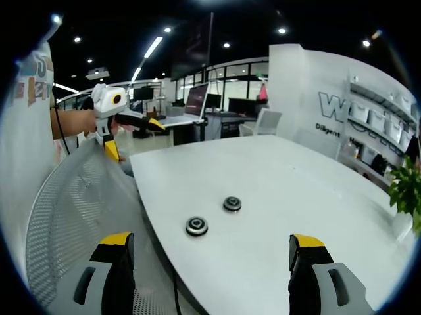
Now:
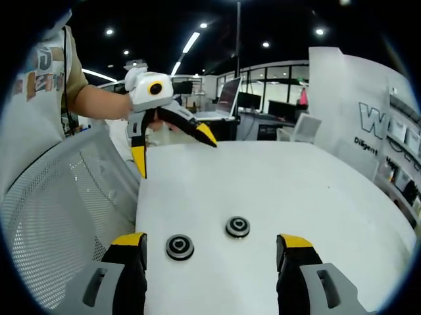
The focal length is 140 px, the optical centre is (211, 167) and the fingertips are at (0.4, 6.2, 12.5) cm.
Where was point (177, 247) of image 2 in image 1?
[195, 225]
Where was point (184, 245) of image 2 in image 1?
[200, 223]
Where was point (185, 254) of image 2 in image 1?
[202, 230]
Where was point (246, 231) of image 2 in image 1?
[239, 205]
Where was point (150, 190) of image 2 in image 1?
[148, 187]
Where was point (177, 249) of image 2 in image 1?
[196, 226]
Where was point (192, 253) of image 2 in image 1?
[207, 229]
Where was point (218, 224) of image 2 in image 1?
[216, 205]
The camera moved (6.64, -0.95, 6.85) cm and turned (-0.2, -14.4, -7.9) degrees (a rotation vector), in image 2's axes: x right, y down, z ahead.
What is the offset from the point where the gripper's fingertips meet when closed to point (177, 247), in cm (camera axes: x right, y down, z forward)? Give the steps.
In image 1: (195, 225)
Lens distortion: too large to triangulate
Depth ≈ 17.3 cm
Right of the camera ≈ -5.0 cm
Down from the camera ≈ 11.5 cm
Offset = (right, down, depth) - fingertips = (-5.0, 11.5, 17.3) - (0.4, 6.2, 12.5) = (-5.4, 5.3, 4.8) cm
Between the fingers? no
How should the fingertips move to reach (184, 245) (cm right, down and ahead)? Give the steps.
In image 1: (200, 223)
Lens distortion: noticeable, but triangulation still works here
With the camera's turn undone = (200, 223) rotated by (0.2, 14.4, 7.9) degrees = (228, 223)
Parallax in x = 228 - 184 = 44 px
Pixels from centre = 228 - 211 = 17 px
Depth = (focal length * move right - pixels from centre * move ahead) / parallax = (140 * 6.64 - 17 * 6.85) / 44 = (929.6 - 116.45) / 44 = 813.15 / 44 = 18.5 cm
Right of the camera ≈ -4.1 cm
Down from the camera ≈ 11.7 cm
Offset = (right, down, depth) - fingertips = (-4.1, 11.7, 18.5) - (0.4, 6.2, 12.5) = (-4.5, 5.5, 6.0) cm
Between the fingers? no
